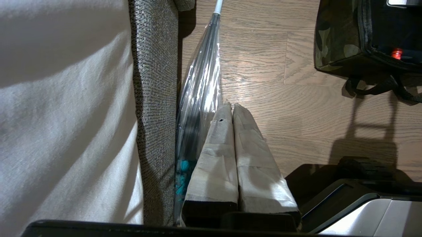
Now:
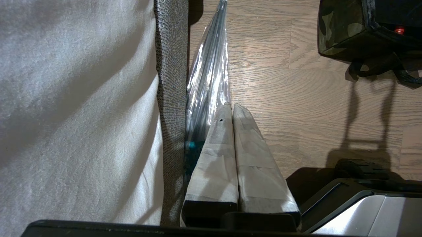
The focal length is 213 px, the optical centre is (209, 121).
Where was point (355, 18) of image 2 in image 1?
[351, 40]
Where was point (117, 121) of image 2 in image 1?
[83, 202]
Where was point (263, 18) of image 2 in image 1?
[258, 32]
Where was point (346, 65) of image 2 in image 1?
[343, 80]
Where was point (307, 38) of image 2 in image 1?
[303, 52]
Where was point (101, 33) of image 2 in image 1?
[54, 133]
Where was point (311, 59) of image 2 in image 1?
[306, 74]
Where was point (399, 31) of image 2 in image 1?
[396, 53]
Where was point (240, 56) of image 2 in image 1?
[234, 71]
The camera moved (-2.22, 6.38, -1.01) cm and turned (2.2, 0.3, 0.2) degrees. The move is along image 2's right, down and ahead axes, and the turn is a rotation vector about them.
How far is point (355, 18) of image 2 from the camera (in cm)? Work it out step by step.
Match in image 1: (351, 40)
Lens distortion: small
With the camera's turn undone = (351, 40) rotated by (-2.2, -0.3, -0.2) degrees = (347, 49)
Parallax in y = 49 - 18 = 31 px
Pixels from centre = 49 - 121 = -72 px
Depth = (focal length * move down - pixels from centre * move ahead) / parallax = (213 * 6.38 - (-72) * (-1.01)) / 31 = (1358.94 - 72.72) / 31 = 1286.22 / 31 = 41.5 cm
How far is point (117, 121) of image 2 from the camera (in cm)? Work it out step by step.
Match in image 1: (83, 202)
Lens distortion: small
With the camera's turn undone = (83, 202) rotated by (-2.2, -0.3, -0.2) degrees = (80, 212)
Parallax in y = 212 - 121 = 91 px
Pixels from centre = 212 - 121 = 91 px
Depth = (focal length * move down - pixels from centre * move ahead) / parallax = (213 * 6.38 - 91 * (-1.01)) / 91 = (1358.94 - (-91.91)) / 91 = 1450.85 / 91 = 15.9 cm
